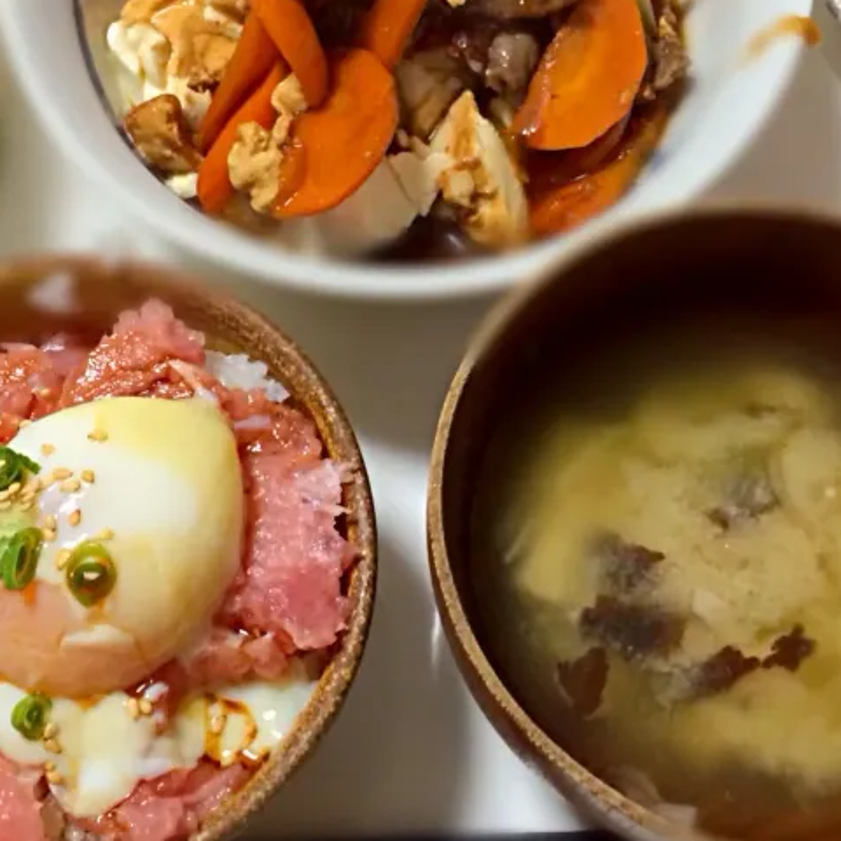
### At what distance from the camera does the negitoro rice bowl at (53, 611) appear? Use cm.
32.2

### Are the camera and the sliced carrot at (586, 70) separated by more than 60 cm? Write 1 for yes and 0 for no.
0

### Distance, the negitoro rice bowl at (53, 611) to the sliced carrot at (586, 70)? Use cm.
15.1

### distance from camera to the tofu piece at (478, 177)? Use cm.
36.6

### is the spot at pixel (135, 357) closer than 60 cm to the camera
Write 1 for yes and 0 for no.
1

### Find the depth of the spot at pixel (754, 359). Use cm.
35.0

